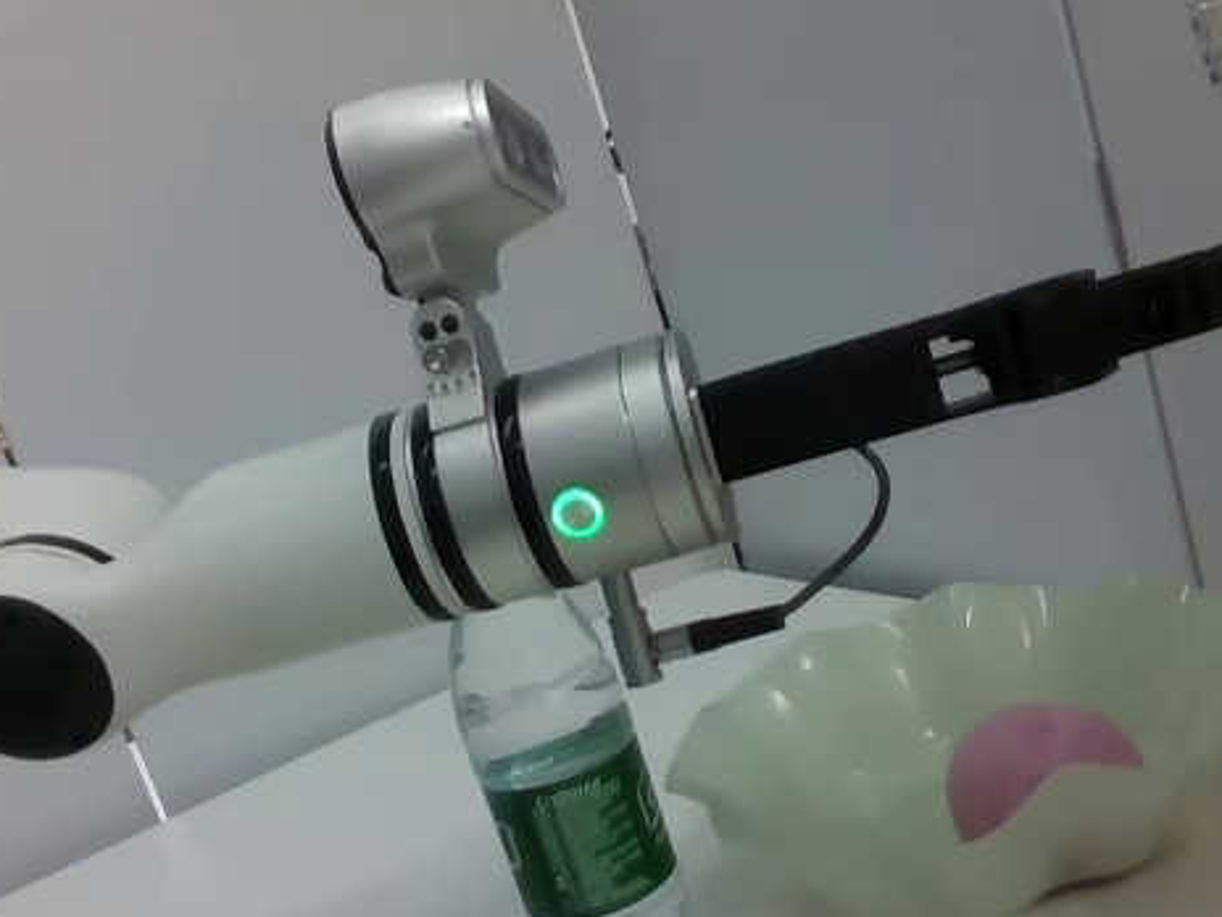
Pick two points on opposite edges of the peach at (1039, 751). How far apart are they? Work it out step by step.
Real size: about 6.0 cm
Edges: (947, 793), (1113, 719)
Size in the image = sqrt((1113 - 947)^2 + (793 - 719)^2) = 182 px
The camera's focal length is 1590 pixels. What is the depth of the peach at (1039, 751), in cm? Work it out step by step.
Depth = focal length * real size / size in the image = 1590 * 6.0 / 182 = 52.4 cm
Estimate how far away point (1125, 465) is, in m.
0.697
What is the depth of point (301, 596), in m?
0.413
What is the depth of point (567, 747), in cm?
55.0
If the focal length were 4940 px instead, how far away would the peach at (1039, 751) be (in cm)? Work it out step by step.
Depth = focal length * real size / size in the image = 4940 * 6.0 / 182 = 162.9 cm
